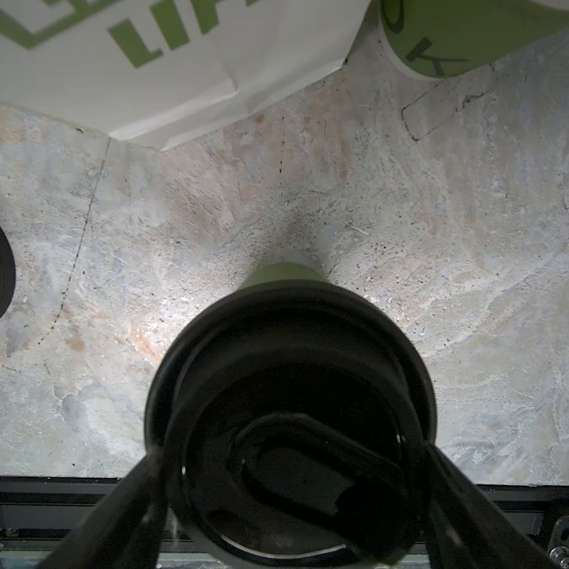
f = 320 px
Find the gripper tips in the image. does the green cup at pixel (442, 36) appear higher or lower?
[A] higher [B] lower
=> [A] higher
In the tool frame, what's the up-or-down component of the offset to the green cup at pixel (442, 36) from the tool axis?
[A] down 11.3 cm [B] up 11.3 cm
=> [B] up 11.3 cm
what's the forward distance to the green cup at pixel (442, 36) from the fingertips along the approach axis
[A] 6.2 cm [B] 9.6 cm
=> [B] 9.6 cm
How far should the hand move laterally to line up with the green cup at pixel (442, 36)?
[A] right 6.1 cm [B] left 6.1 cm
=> [A] right 6.1 cm
